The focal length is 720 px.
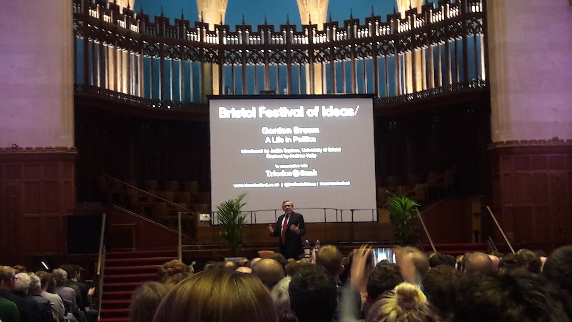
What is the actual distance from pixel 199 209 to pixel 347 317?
14.8 meters

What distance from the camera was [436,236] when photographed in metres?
16.1

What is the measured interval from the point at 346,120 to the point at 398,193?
330cm

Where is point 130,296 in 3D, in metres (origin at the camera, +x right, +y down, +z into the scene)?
(-2.60, 2.25, 11.95)

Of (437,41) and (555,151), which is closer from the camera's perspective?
(555,151)

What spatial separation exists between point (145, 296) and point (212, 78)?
17848 millimetres

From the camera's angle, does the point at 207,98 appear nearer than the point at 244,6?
Yes

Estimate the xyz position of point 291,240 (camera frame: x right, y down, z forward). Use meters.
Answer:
(0.08, 1.15, 10.35)

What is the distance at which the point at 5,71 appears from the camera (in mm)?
13930

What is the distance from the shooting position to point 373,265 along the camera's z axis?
5.03 meters

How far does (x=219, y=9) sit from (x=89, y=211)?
8.77 meters

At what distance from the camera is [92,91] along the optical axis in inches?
658

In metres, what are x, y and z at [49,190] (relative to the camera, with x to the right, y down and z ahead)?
(-4.58, 0.58, 13.92)

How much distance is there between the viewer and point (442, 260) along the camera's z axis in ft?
16.8

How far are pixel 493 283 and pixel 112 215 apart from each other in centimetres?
1426

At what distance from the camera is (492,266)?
13.1ft

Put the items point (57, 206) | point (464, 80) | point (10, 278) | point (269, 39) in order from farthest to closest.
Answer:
point (269, 39)
point (464, 80)
point (57, 206)
point (10, 278)

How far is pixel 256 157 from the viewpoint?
14.2 m

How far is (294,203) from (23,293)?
9188 mm

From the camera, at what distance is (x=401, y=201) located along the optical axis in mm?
13367

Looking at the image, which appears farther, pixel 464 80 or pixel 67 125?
pixel 464 80

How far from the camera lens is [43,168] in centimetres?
1396

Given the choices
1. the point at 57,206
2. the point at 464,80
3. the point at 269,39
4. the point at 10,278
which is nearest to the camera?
the point at 10,278
